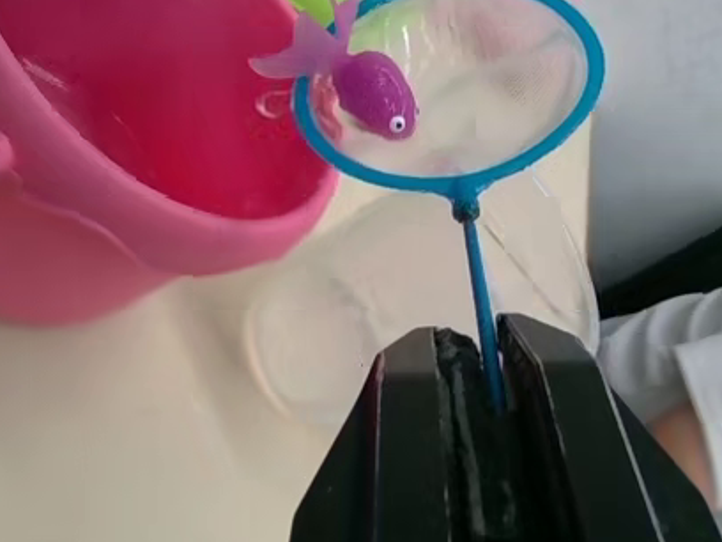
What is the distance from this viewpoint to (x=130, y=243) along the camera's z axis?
16.7cm

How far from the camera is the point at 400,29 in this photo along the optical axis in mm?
178

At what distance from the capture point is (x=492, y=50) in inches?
6.73

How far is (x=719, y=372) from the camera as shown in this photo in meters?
0.718

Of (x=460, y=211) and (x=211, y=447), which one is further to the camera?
(x=211, y=447)

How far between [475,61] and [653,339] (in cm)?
71.0

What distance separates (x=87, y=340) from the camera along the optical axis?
225 millimetres

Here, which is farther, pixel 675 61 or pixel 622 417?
pixel 675 61

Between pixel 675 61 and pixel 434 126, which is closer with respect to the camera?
pixel 434 126

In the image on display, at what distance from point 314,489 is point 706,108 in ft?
3.044

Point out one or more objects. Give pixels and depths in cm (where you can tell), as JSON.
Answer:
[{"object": "small blue-rimmed round net", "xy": [452, 78]}, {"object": "pink toy fish", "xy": [358, 78], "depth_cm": 17.6}, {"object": "bright pink plastic bucket", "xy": [50, 103]}]

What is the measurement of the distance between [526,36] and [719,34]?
0.761 m

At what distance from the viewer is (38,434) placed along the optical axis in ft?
0.669

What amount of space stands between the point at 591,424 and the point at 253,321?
22.5cm

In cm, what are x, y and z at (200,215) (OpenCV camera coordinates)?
(-3.8, -1.3, 16.8)

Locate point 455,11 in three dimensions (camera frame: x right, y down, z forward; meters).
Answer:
(0.025, -0.067, 0.177)

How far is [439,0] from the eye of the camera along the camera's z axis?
0.587 feet

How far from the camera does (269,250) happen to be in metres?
0.187
